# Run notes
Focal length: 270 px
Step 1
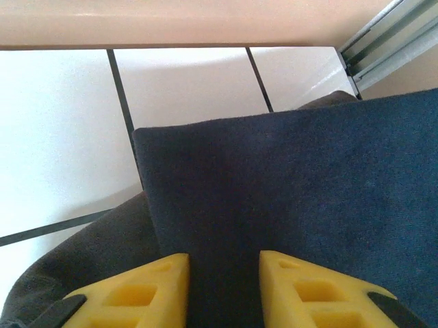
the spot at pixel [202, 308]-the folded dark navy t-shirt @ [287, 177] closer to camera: The spot at pixel [202, 308].
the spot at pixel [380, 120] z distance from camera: 128 millimetres.
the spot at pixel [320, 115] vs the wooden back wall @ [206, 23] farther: The wooden back wall @ [206, 23].
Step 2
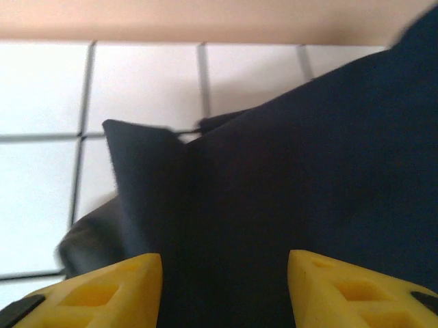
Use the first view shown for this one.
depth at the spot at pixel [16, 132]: 131 millimetres.
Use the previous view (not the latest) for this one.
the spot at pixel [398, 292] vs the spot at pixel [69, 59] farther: The spot at pixel [69, 59].
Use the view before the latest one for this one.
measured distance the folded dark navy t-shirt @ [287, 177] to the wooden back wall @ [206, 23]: 124 millimetres.
